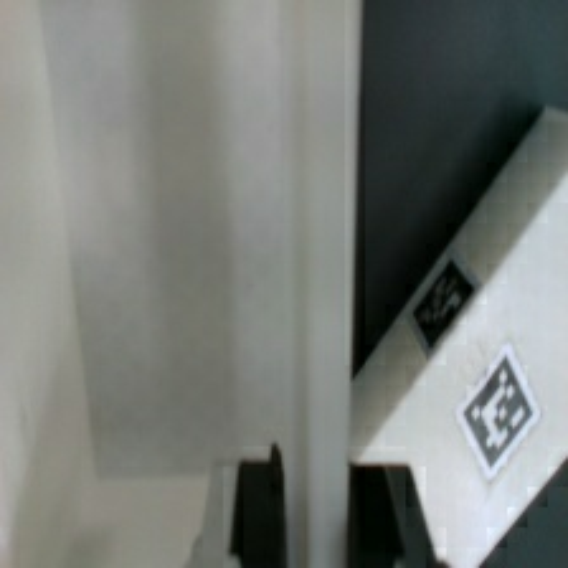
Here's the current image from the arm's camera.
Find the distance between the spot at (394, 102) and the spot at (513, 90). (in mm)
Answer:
They're about 48 millimeters apart.
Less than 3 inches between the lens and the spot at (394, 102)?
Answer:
no
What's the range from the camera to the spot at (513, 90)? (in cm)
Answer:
Depth: 16.1 centimeters.
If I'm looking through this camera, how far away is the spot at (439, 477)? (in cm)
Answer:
The spot at (439, 477) sits about 15.9 centimeters away.
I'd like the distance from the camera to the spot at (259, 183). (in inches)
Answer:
I'd say 5.3 inches.
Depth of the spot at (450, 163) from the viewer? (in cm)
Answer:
16.5 centimeters, roughly.
